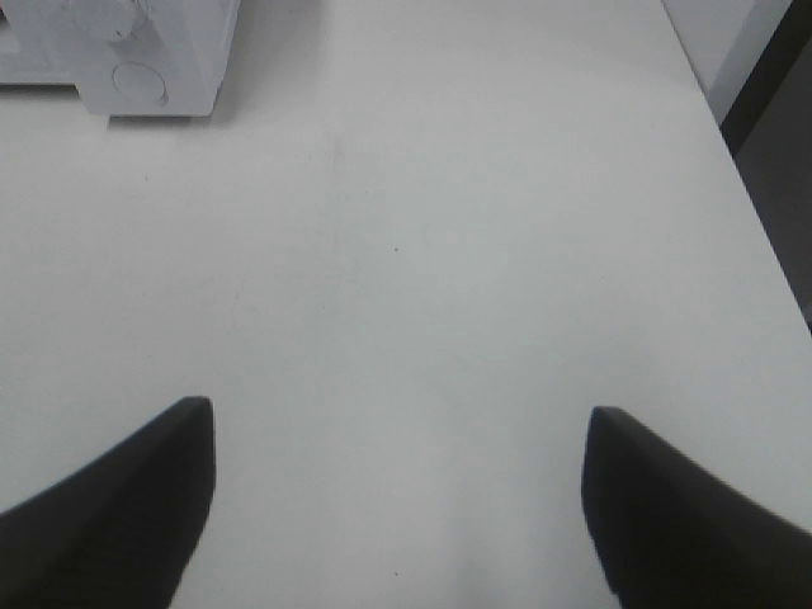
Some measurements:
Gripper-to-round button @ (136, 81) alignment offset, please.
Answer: left by 180 mm, up by 43 mm
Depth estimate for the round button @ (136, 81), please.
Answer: 445 mm
